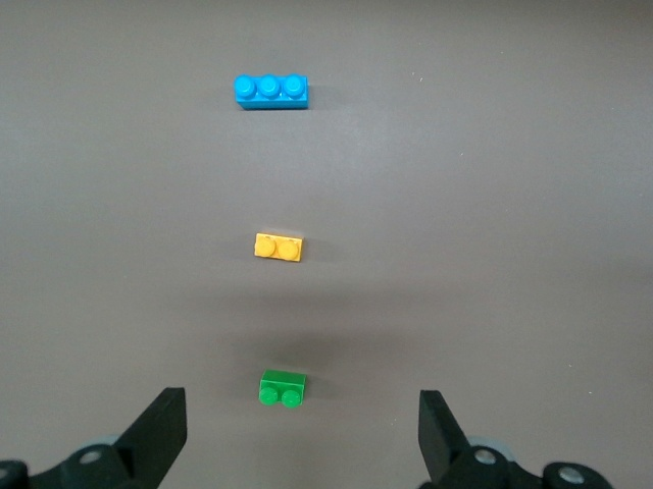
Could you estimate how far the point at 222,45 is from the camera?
54.5 centimetres

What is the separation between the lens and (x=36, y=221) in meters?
0.57

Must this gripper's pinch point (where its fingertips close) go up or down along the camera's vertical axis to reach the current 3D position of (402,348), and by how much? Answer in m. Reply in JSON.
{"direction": "down", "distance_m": 0.088}

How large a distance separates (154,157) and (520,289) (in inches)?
22.34

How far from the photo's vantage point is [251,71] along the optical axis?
21.63 inches

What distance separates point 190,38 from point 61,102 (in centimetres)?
20.5

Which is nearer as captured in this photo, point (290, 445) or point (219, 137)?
point (219, 137)

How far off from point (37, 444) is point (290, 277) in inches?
18.95

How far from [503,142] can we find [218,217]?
0.42 meters

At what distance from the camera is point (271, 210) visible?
57.2 centimetres

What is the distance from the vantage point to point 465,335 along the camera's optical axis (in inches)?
23.27

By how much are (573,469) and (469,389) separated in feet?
1.80

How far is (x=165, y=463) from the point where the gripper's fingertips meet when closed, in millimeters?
56

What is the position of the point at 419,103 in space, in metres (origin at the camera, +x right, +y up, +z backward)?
(0.126, 0.204, -0.553)

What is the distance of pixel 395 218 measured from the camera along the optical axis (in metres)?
0.57

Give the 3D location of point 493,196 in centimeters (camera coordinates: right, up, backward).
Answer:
(23.5, 7.6, -56.7)

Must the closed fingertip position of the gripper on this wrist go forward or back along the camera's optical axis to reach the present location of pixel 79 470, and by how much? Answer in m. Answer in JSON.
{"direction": "back", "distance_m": 0.065}

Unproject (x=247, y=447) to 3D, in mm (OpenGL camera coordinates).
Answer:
(-129, -311, -614)

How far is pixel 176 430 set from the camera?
0.486 ft

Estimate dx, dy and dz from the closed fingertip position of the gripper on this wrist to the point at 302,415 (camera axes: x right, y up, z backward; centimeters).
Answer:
(-3.1, -19.4, -44.3)

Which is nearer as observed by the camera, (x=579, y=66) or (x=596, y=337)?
(x=579, y=66)

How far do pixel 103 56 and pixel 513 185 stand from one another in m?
0.61

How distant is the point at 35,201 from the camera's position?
1.874ft

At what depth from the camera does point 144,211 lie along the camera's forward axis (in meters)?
0.57
